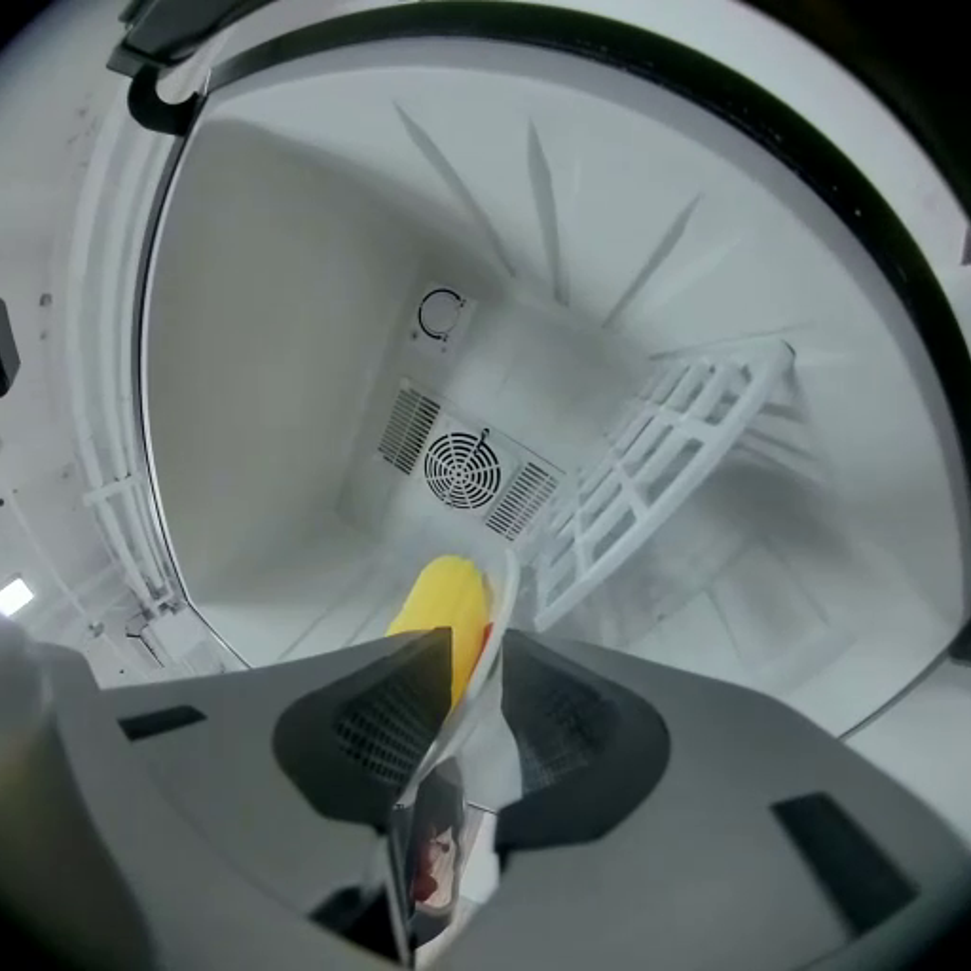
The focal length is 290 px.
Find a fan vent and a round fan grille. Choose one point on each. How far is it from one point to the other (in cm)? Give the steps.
Fan vent: at (412, 420), depth ≈ 28.3 cm
Round fan grille: at (463, 471), depth ≈ 28.3 cm
Offset across the image ≈ 7.4 cm
Depth offset = 28.3 - 28.3 = 0.0 cm
Total distance = √(offset across the image² + depth offset²) = √(7.4² + 0.0²) = 7.4 cm
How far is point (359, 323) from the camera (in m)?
0.210
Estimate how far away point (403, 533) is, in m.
0.346
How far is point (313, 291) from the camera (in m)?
0.155
